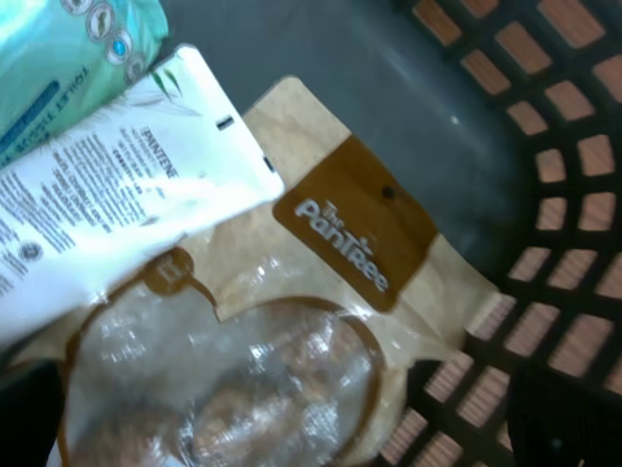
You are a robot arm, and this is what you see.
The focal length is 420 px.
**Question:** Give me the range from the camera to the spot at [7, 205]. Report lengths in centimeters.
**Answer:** That's 14.2 cm.

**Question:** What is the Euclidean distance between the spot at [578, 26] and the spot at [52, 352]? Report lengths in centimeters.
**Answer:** Around 25.9 cm.

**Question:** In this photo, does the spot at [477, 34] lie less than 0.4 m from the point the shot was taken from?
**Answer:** Yes

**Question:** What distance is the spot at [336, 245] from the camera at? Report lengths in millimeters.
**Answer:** I'd estimate 199 mm.

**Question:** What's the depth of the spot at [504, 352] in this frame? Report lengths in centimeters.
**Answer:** The depth is 19.5 cm.

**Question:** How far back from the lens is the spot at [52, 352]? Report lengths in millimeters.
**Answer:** The spot at [52, 352] sits about 177 mm away.

